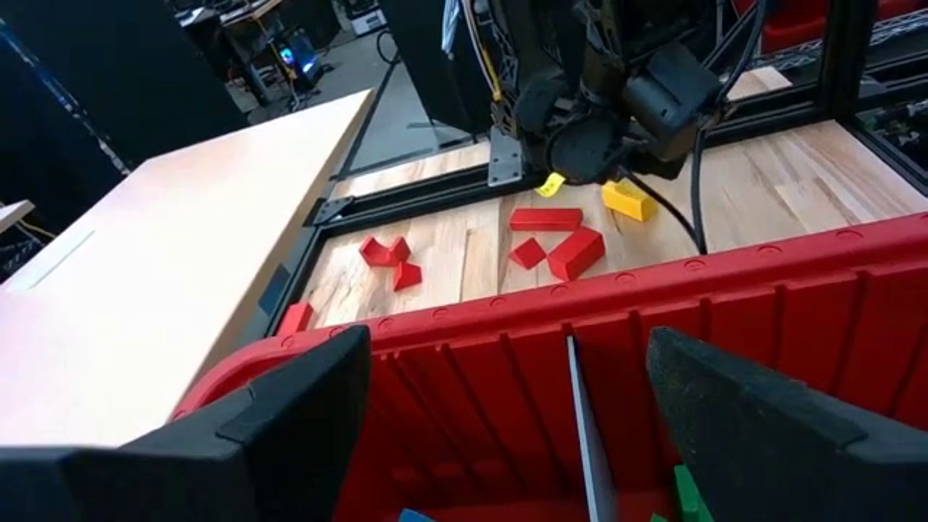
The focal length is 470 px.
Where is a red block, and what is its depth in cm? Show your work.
Location: (577, 253)
Edge pixels: (553, 273), (601, 233)
Size in the image = √((601 - 553)² + (273 - 233)²) = 62 px
Physical size ≈ 7.0 cm
Distance from the camera = focal length · physical size / size in the image = 470 · 7.0 / 62 = 53.1 cm
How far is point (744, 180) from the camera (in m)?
0.550
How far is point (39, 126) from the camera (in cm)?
273.9
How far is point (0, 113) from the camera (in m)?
2.670
